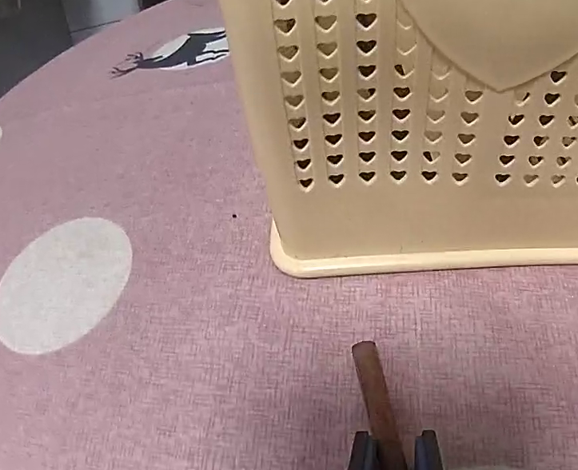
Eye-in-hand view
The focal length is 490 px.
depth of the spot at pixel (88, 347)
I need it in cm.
Approximately 16.2cm.

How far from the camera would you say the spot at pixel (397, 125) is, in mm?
Its depth is about 124mm.

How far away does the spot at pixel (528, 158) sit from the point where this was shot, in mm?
Roughly 126mm.

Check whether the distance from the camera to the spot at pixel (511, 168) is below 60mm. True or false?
false

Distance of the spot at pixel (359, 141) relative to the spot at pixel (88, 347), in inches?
They're about 4.5in apart.

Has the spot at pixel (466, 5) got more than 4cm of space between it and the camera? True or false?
true

